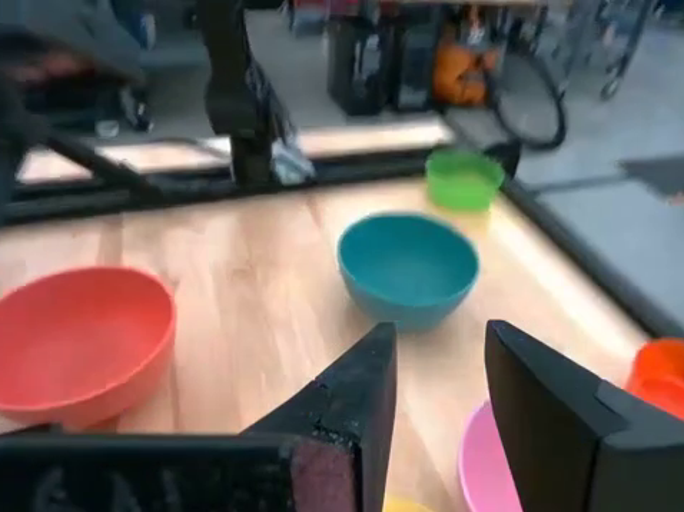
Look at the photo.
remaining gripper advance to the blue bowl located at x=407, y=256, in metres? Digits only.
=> 0.410
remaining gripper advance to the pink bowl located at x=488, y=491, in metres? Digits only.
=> 0.174
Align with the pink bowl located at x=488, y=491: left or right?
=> right
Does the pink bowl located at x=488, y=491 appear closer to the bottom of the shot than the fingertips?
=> Yes
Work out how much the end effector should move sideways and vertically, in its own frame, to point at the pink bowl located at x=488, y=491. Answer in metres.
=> 0.063 right and 0.235 down
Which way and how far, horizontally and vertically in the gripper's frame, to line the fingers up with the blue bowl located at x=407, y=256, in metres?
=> 0.005 right and 0.130 down
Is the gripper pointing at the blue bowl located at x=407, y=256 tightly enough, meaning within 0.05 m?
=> No
